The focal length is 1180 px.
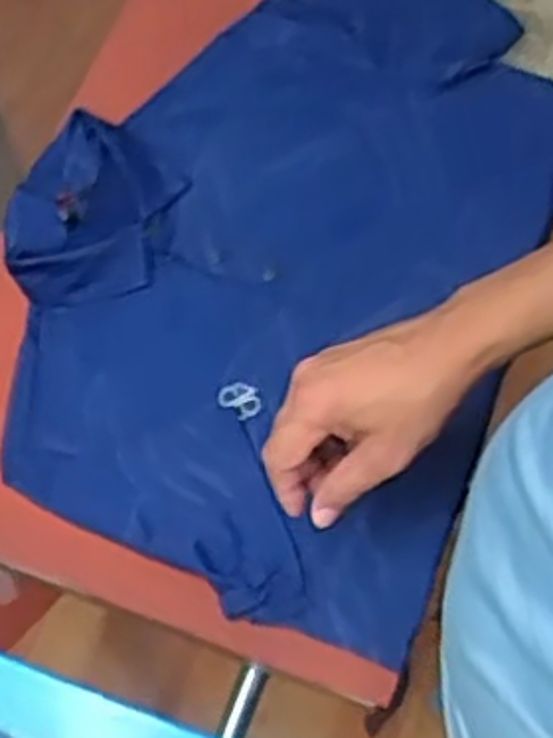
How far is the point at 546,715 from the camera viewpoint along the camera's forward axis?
459 mm

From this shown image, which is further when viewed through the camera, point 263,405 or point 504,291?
point 263,405

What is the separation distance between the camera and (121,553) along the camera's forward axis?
2.617 feet

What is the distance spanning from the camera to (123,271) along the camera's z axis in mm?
886

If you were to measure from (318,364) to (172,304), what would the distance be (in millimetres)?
229

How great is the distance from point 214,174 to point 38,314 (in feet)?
0.569

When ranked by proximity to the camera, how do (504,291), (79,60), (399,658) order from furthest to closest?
(79,60), (399,658), (504,291)

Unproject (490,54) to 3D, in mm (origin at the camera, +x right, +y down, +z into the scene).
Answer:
(168, -248, 949)

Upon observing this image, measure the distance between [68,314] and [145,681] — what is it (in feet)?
2.425

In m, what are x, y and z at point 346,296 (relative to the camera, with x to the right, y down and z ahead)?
(0.052, -0.053, 0.882)

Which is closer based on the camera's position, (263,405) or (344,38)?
(263,405)

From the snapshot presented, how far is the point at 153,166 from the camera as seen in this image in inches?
36.23

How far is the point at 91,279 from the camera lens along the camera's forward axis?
880mm

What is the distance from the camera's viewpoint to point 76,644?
57.53 inches

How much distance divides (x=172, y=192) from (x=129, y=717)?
0.415 metres

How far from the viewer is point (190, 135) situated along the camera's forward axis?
935 mm

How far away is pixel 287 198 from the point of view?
91.0 cm

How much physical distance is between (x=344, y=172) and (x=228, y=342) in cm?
16.5

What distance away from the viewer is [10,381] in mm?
863

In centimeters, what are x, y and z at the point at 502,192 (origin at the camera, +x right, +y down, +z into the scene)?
(17.0, -13.3, 90.6)

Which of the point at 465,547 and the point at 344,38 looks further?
the point at 344,38

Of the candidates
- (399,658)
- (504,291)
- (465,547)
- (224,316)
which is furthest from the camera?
(224,316)

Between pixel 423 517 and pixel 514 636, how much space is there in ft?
1.117
